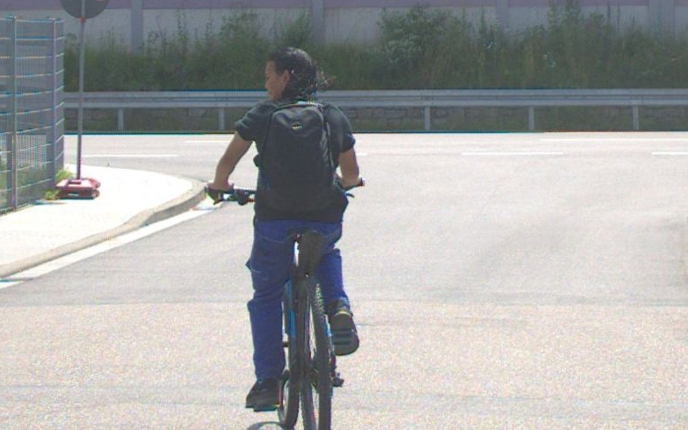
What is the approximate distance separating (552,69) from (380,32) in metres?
3.79

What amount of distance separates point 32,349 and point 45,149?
15527 millimetres

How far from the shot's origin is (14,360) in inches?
655

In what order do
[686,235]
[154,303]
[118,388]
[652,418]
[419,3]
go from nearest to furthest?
[652,418]
[118,388]
[154,303]
[686,235]
[419,3]

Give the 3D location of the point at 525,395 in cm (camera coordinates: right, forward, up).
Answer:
(89, 1468, -87)

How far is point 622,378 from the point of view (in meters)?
15.6

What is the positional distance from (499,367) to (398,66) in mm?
44095

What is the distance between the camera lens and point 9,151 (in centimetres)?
3120

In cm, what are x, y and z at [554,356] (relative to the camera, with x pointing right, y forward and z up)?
(116, 1660, -77)

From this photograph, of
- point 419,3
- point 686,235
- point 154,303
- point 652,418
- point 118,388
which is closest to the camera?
point 652,418

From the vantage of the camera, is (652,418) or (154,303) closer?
(652,418)

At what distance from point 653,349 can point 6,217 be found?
45.2 feet

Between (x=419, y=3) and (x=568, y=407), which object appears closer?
(x=568, y=407)

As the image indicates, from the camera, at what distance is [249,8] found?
61.4m

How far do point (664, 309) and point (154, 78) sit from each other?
134 ft

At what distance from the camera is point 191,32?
61.5 m

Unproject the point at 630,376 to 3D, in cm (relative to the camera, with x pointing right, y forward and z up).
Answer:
(149, 1572, -84)

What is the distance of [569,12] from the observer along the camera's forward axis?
60.5m

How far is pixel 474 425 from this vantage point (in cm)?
1334

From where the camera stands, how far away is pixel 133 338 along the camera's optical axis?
18.0 m

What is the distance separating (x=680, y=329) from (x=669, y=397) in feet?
13.4

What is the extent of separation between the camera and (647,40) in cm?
5986

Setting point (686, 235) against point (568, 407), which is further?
point (686, 235)
